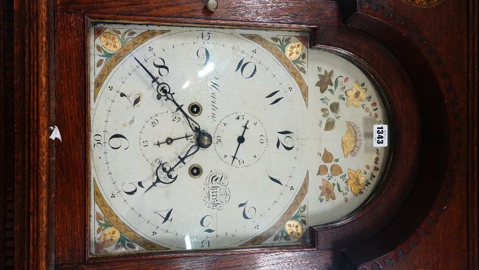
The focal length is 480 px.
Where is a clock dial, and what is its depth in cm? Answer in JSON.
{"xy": [230, 138], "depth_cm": 72.5}
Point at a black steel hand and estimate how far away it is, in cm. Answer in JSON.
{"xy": [169, 96], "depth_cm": 70.7}
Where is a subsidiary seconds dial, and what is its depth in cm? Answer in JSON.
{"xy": [240, 139], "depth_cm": 72.5}
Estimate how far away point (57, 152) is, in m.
0.671
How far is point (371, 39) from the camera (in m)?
0.736
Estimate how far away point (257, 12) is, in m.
0.703
